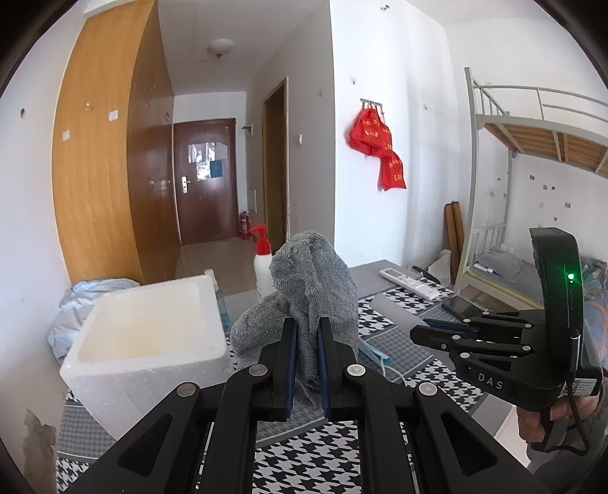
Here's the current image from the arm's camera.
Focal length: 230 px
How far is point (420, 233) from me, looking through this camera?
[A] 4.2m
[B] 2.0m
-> [B] 2.0m
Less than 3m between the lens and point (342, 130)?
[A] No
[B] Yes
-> [B] Yes
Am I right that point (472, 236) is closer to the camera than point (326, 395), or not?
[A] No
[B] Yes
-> [A] No
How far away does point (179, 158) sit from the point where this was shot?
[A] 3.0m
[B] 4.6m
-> [A] 3.0m
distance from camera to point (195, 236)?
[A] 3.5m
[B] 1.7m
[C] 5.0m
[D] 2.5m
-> [A] 3.5m
